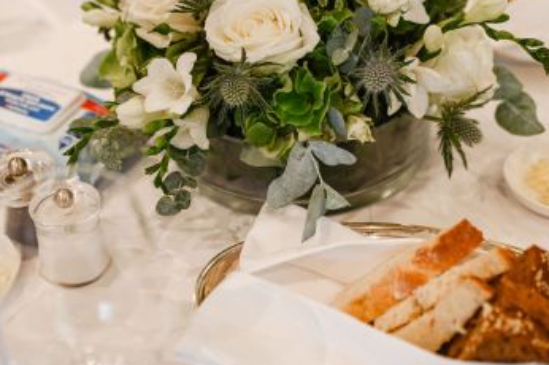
Find the true width of the small glass shaker near column 70, row 234.
A: 1.7 inches
B: 3.2 inches
C: 0.9 inches
A
Give the depth of the plate with gold rim near column 373, row 229 relative to the camera.
A: 37.8 inches
B: 23.8 inches
A
What's the z-distance of the small glass shaker near column 70, row 234 from the camera?
A: 37.0 inches
B: 18.7 inches
A
how long is the silver bowl vase near column 349, row 181 actually, not in the image
A: 3.7 inches
B: 6.4 inches
C: 11.2 inches
D: 19.5 inches
B
The small glass shaker near column 70, row 234 — how long is it?
A: 4.3 inches
B: 1.8 inches
C: 1.2 inches
D: 2.8 inches
D
Using depth, how far is the small glass shaker near column 70, row 234 from the silver bowl vase near column 349, row 181?
A: 4.9 inches
B: 7.8 inches
B
